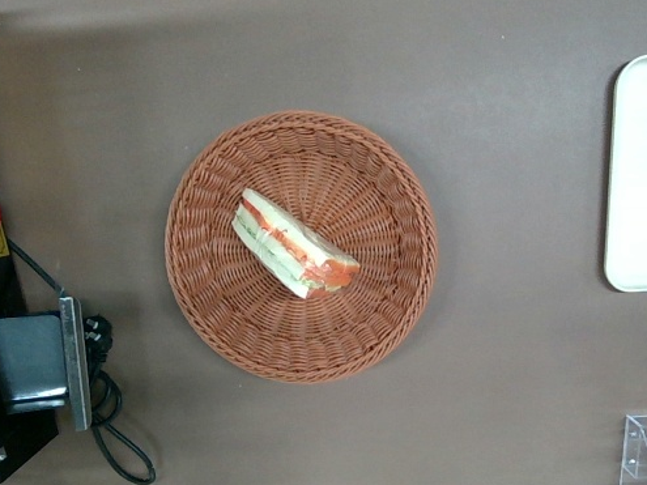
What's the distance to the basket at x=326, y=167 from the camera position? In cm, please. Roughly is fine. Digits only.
57
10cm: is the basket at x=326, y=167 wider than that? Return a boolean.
True
